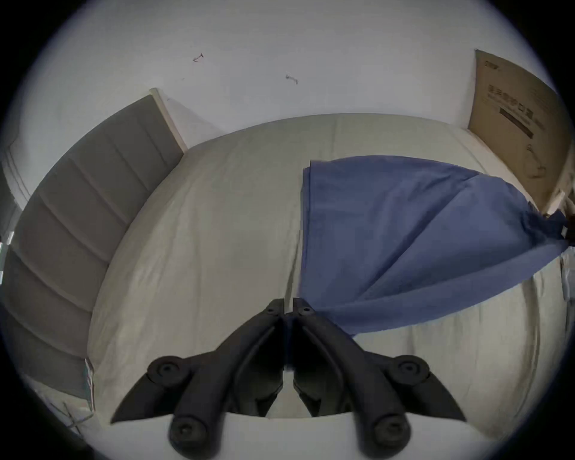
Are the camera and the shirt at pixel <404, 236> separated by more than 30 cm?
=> Nope
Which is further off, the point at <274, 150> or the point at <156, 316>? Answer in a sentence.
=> Seen from the camera, of the point at <274, 150> and the point at <156, 316> the further one is the point at <274, 150>.
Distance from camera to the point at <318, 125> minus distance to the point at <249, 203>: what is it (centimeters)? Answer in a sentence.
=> Along the optical axis, the point at <318, 125> lies beyond the point at <249, 203> by 18.1 cm.
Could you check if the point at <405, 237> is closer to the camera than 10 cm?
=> Nope
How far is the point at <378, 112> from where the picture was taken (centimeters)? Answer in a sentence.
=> From the viewpoint of this photo, the point at <378, 112> is 53.7 cm away.
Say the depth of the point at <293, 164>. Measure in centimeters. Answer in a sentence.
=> Looking through the camera, the point at <293, 164> is about 36.2 cm away.
